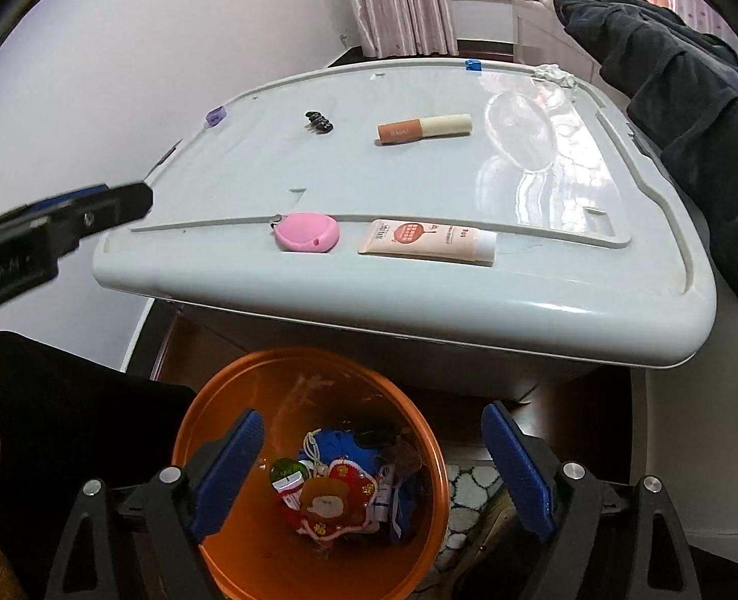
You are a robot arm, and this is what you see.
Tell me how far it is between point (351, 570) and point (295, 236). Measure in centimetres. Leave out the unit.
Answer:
32.3
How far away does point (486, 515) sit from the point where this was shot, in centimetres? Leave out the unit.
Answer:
33.5
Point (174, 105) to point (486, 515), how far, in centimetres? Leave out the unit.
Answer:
108.6
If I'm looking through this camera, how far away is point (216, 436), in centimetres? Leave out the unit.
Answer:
26.5
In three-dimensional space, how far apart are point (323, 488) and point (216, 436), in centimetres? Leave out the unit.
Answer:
13.1
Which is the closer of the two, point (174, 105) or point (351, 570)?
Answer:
point (351, 570)
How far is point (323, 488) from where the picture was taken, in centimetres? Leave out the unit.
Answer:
29.6
